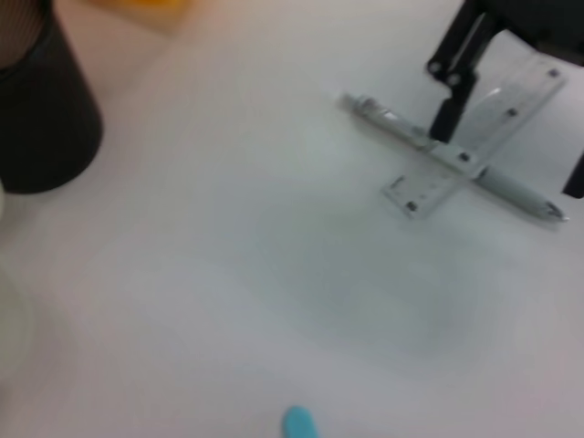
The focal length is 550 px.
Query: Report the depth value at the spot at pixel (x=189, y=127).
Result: about 32.5 cm
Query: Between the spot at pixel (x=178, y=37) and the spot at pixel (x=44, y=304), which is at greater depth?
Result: the spot at pixel (x=178, y=37)
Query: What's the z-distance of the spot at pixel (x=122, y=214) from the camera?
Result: about 30.5 cm
